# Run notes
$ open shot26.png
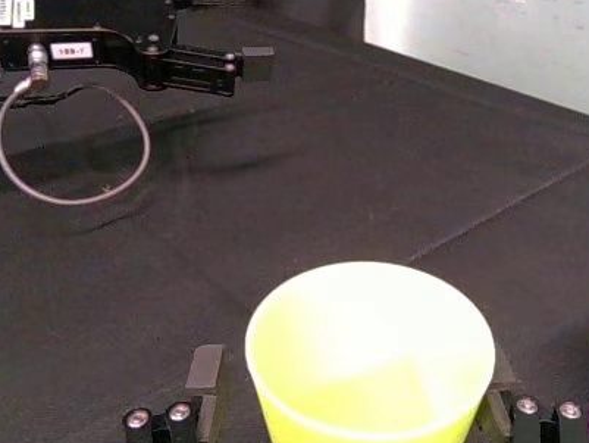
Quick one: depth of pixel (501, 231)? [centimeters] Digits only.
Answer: 33.1
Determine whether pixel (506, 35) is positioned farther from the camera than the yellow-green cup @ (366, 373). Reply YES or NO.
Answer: YES
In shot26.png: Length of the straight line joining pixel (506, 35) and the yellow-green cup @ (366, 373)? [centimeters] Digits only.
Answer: 74.8
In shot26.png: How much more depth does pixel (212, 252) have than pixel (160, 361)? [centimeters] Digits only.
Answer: 6.8
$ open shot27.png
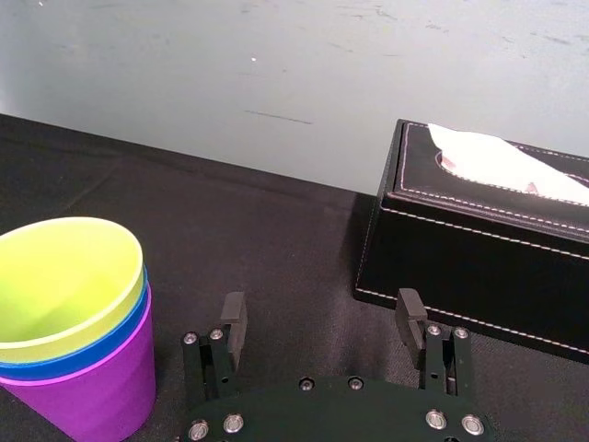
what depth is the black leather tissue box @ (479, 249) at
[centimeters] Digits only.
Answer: 21.6
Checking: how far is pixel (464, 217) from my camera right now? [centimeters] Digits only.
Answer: 20.6
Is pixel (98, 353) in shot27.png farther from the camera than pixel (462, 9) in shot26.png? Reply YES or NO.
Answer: NO
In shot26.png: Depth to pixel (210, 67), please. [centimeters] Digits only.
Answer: 32.2
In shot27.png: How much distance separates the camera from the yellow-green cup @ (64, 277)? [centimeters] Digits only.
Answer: 16.9
